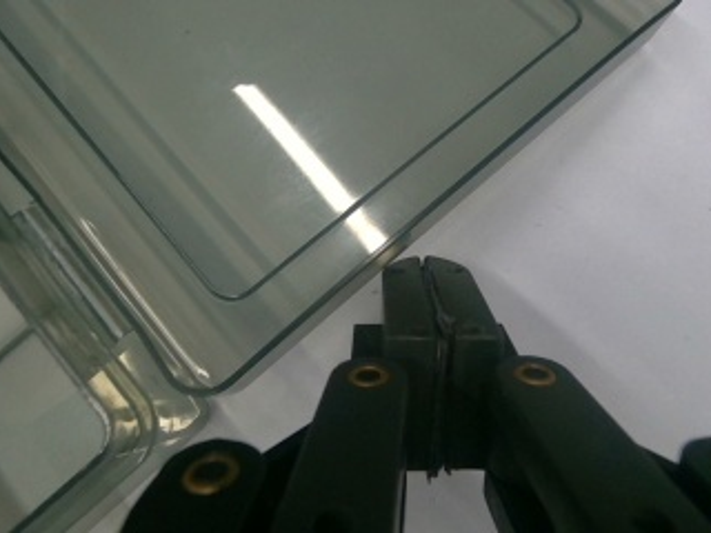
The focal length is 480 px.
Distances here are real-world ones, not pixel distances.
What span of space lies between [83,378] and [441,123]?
103mm

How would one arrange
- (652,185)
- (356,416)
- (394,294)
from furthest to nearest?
(652,185) → (394,294) → (356,416)

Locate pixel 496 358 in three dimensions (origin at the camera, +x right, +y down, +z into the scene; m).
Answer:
(0.023, 0.015, 0.077)

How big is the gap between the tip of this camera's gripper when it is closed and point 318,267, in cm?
2.5

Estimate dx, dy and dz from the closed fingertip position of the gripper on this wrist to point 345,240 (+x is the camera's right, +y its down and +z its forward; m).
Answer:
(-0.017, -0.015, 0.004)

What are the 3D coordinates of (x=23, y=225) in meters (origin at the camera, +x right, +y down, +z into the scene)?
(-0.079, -0.010, 0.117)

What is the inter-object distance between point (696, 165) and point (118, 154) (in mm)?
142

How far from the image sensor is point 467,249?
112mm

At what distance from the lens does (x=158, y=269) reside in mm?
118

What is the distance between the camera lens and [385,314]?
3.28 inches

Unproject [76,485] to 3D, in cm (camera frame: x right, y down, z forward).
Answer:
(-6.2, 4.9, 11.0)

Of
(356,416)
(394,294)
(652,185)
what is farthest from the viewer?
(652,185)

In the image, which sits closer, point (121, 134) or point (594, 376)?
point (594, 376)

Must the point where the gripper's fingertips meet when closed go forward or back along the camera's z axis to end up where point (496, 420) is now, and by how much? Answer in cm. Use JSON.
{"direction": "back", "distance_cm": 4.2}

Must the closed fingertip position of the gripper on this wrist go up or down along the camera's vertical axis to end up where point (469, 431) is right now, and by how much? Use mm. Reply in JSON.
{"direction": "down", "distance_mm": 19}

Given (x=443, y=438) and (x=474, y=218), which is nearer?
(x=443, y=438)

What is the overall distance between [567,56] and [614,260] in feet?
0.17

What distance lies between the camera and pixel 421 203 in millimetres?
116

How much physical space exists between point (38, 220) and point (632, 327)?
14.4 cm

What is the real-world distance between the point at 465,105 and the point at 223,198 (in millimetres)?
65

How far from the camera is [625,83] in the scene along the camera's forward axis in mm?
116

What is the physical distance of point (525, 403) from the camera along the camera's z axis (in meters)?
0.07

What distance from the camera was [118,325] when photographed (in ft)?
0.34

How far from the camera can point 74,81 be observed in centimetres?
13.1

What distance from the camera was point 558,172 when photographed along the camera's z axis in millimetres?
113

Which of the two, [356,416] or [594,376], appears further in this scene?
[594,376]

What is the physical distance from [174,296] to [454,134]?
7.8cm
